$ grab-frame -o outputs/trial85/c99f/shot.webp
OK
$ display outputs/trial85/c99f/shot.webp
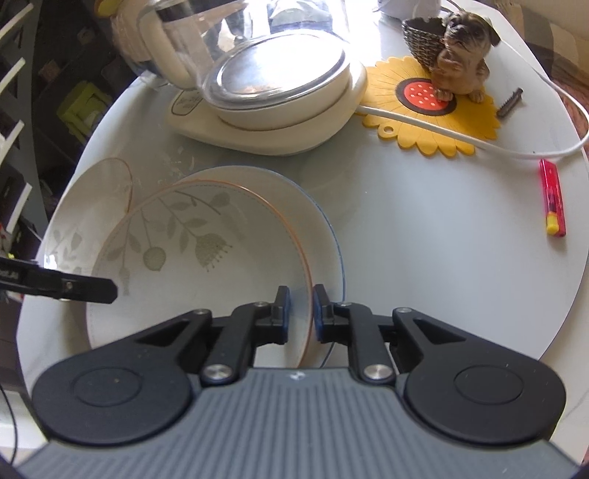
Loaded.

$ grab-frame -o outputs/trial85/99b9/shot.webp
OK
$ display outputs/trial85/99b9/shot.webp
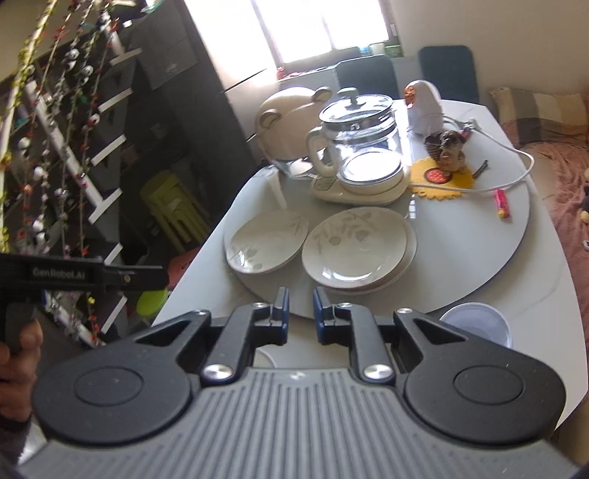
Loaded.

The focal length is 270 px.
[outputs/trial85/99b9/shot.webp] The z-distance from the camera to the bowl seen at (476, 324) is 30.7 cm.
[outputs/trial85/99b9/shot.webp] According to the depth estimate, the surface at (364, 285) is 40.8 cm from the camera.
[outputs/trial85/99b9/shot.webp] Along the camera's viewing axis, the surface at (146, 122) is 191.9 cm out.
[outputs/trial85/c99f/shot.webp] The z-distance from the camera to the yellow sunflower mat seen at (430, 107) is 25.2 cm.
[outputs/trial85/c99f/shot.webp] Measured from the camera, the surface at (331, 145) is 25.5 cm away.
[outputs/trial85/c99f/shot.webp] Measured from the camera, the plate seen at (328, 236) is 16.3 cm away.
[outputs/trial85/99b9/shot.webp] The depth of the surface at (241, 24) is 138.0 cm.
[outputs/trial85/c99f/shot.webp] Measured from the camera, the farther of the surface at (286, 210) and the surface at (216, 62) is the surface at (216, 62).
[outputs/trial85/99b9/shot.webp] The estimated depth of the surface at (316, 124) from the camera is 65.5 cm.
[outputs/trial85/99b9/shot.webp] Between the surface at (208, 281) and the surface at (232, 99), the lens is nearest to the surface at (208, 281).
